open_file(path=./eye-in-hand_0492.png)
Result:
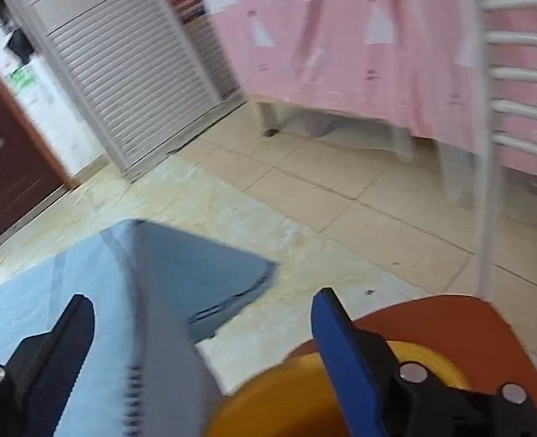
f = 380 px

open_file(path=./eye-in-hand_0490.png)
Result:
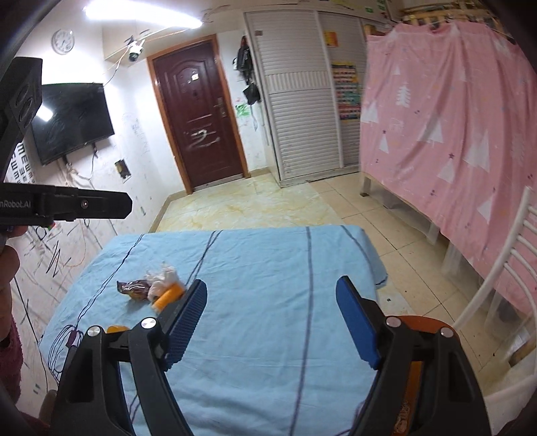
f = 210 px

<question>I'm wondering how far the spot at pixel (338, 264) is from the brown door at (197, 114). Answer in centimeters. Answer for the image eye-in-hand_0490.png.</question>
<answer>I'd say 266.8 centimetres.</answer>
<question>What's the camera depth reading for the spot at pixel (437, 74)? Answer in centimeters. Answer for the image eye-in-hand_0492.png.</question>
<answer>It's 99.6 centimetres away.</answer>
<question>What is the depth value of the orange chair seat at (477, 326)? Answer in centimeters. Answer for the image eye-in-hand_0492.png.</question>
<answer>47.9 centimetres.</answer>
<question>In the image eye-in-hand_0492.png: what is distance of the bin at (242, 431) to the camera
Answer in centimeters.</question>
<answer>I'd estimate 28.7 centimetres.</answer>
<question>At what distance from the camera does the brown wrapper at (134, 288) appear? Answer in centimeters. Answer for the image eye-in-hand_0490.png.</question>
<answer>The camera is 25.3 centimetres from the brown wrapper at (134, 288).</answer>
